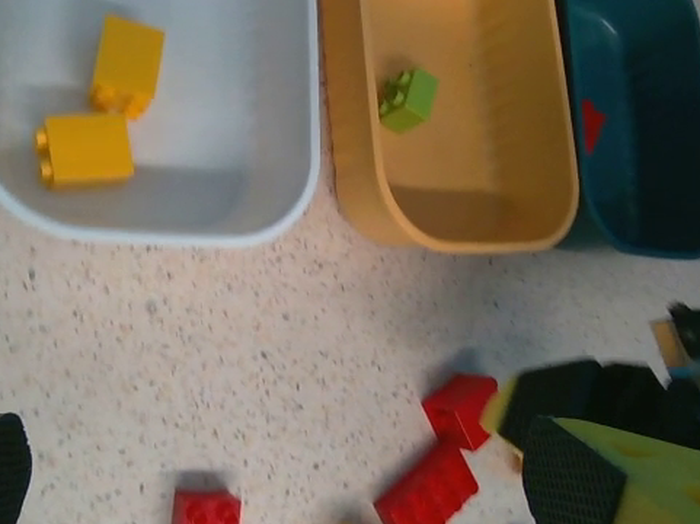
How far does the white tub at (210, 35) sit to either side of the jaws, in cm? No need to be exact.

The left/right displacement of the white tub at (210, 35) relative to the tool tip is 4 cm to the left.

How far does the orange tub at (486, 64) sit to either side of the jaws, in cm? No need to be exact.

The left/right displacement of the orange tub at (486, 64) relative to the tool tip is 16 cm to the right.

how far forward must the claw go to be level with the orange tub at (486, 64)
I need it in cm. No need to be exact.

The fingertips would come level with the orange tub at (486, 64) after a forward move of 38 cm.

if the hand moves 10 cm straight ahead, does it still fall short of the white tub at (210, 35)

Yes

